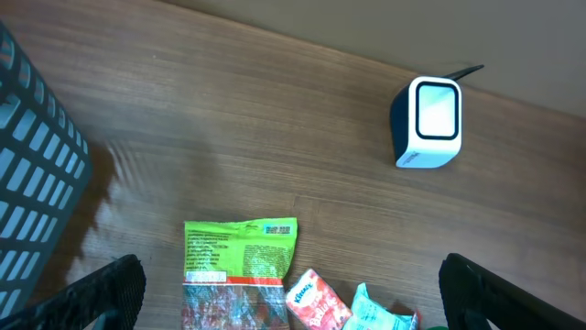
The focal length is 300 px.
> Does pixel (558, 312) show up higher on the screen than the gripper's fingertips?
no
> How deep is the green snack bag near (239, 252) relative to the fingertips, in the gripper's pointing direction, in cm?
around 20.9 centimetres
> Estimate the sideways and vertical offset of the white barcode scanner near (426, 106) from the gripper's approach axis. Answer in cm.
right by 19.2 centimetres, down by 4.0 centimetres
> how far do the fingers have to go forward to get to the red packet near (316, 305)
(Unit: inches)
around 6.9 inches
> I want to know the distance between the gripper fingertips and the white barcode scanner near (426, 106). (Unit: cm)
around 40.4 centimetres
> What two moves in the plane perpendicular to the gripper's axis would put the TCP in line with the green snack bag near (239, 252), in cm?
left by 6.6 centimetres, down by 18.3 centimetres
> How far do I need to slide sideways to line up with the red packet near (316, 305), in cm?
right by 2.8 centimetres
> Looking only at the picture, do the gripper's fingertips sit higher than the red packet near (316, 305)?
yes
